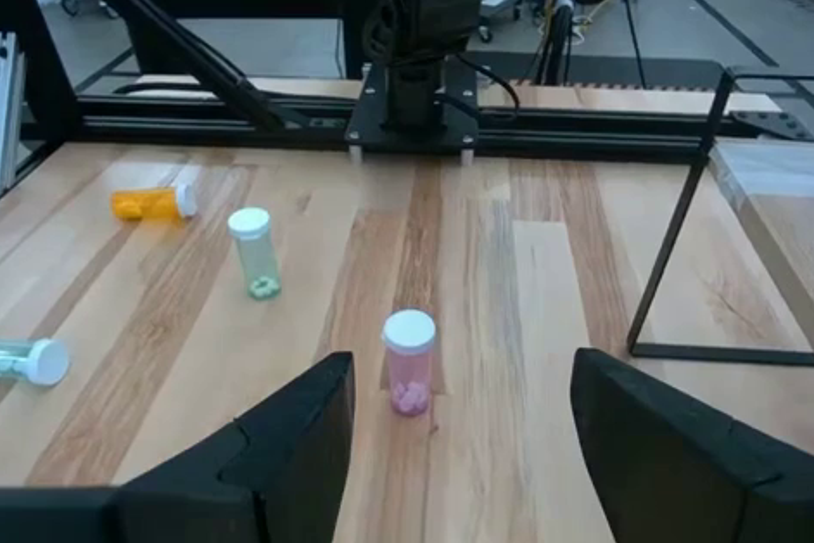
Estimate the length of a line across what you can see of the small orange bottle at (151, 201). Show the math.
Actual size ≈ 6.7 cm
Edges: (111, 203), (192, 200)
Apparent size = sqrt((192 - 111)^2 + (203 - 200)^2) = 81 px
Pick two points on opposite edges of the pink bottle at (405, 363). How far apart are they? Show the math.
Actual size ≈ 2.3 cm
Edges: (387, 363), (431, 363)
Apparent size = 431 - 387 = 44 px
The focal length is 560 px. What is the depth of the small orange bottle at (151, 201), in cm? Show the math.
Depth = focal length * actual size / apparent size = 560 * 6.7 / 81 = 46.3 cm
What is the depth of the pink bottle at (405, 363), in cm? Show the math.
Depth = focal length * actual size / apparent size = 560 * 2.3 / 44 = 29.3 cm
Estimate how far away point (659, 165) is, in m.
0.538
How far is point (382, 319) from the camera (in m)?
0.379
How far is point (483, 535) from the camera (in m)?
0.268
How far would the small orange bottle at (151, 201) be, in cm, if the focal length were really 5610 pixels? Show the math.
Depth = focal length * actual size / apparent size = 5610 * 6.7 / 81 = 464.0 cm
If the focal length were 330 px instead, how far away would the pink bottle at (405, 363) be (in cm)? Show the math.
Depth = focal length * actual size / apparent size = 330 * 2.3 / 44 = 17.2 cm
